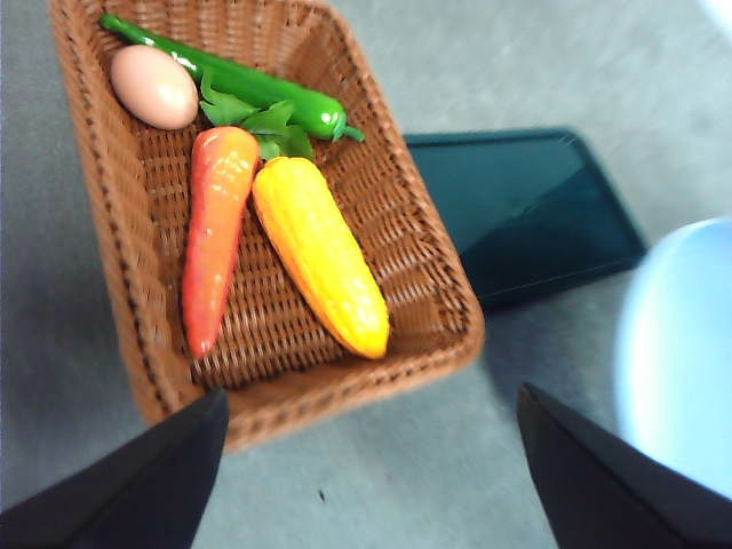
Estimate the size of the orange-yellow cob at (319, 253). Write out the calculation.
Actual size ~ 13.4 cm
Edges: (273, 163), (373, 359)
Size in the image = sqrt((373 - 273)**2 + (359 - 163)**2) = 220 px
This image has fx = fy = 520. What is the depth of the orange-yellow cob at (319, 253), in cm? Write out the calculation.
Depth = focal length * actual size / size in the image = 520 * 13.4 / 220 = 31.7 cm
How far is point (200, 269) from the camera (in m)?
0.29
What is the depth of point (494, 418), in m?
0.37
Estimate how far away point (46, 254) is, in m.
0.30
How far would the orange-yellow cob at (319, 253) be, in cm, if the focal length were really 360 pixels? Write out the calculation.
Depth = focal length * actual size / size in the image = 360 * 13.4 / 220 = 21.9 cm
